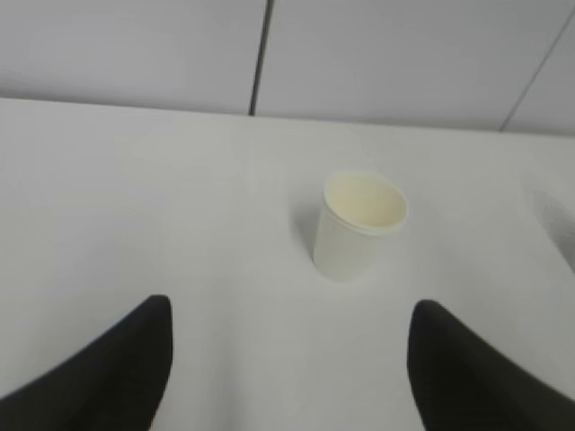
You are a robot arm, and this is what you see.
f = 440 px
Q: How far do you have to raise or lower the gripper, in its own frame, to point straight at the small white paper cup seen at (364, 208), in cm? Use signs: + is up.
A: -7.7
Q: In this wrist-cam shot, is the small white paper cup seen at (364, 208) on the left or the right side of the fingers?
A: right
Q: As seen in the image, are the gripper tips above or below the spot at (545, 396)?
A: above
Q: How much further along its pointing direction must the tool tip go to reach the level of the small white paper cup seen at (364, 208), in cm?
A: 28.0
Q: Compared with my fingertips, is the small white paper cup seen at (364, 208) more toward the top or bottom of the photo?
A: top
